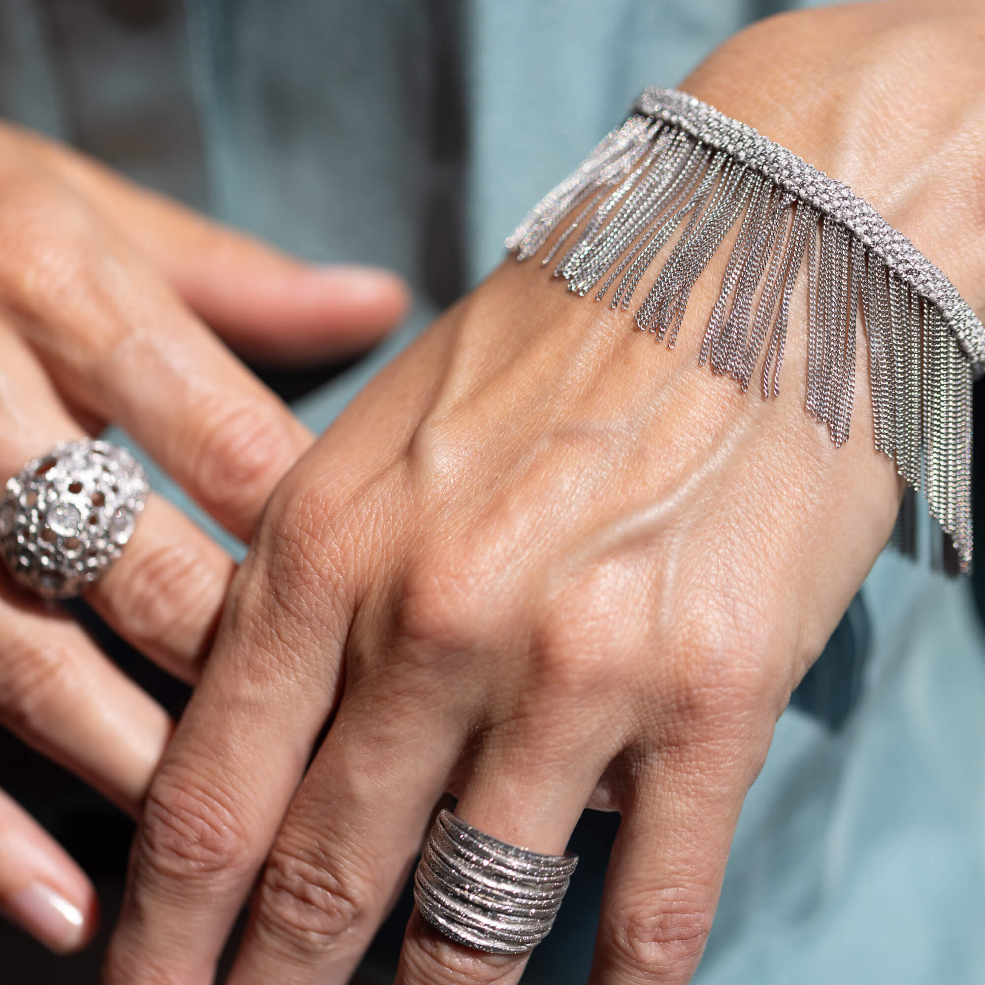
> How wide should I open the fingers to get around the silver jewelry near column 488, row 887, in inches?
Roughly 0.8 in
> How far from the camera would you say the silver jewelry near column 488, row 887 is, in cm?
Roughly 17.5 cm
